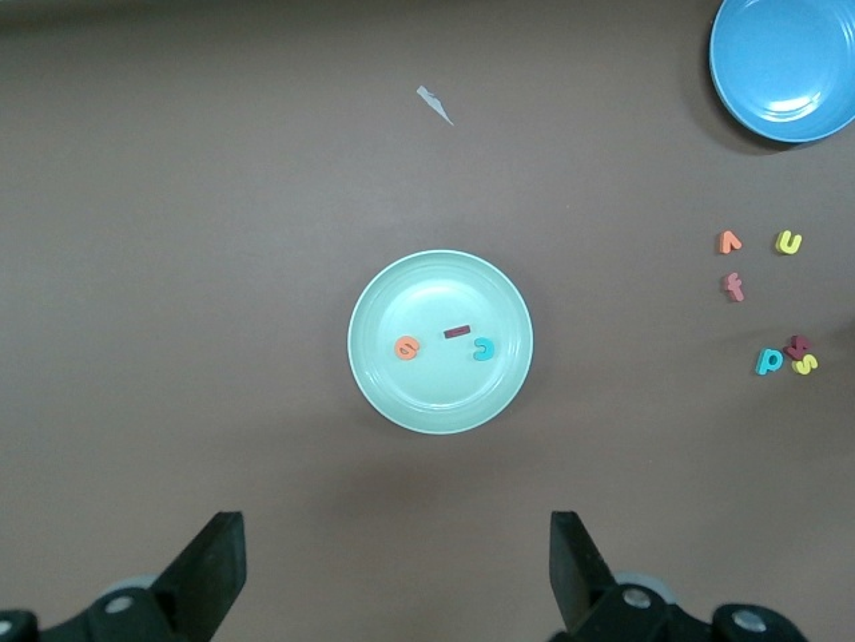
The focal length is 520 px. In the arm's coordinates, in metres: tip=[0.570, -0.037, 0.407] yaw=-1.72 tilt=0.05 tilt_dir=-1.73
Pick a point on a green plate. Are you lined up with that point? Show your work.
Green plate: pixel (444, 384)
Spot straight below the gripper: (404, 351)
Offset right in the picture ≈ 0.044 m
Offset up in the picture ≈ -0.039 m
Picture right, in the arm's axes = (cos(yaw), sin(yaw)) = (cos(-1.72), sin(-1.72)) = (-0.149, -0.989)
Picture up, in the arm's axes = (-sin(yaw), cos(yaw)) = (0.989, -0.149)
Move = offset right * picture right + offset up * picture up = 0.044 * (-0.149, -0.989) + (-0.039) * (0.989, -0.149) = (-0.045, -0.038) m
New position = tip + move = (0.570, -0.037) + (-0.045, -0.038) = (0.525, -0.075) m
Length of the move = sqrt((-0.045)^2 + (-0.038)^2) = 0.059 m
Lined up (within 0.02 m)? 0.059 >= 0.02, so no
